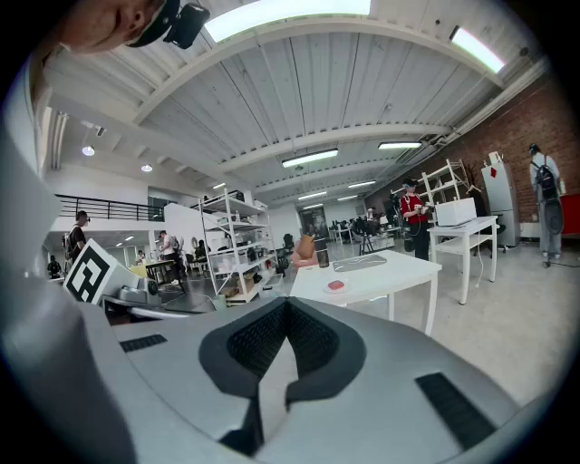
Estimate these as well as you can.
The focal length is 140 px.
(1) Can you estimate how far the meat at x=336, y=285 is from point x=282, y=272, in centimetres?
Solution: They're about 310.1 cm apart.
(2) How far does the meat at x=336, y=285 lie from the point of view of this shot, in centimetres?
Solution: About 64.5 cm from the camera.
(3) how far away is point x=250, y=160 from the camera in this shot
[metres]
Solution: Somewhere near 2.693 m.
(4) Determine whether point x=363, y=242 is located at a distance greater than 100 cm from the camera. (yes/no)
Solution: yes
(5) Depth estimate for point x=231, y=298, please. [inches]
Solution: About 85.2 in from the camera.
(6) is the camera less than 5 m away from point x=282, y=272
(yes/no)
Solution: yes
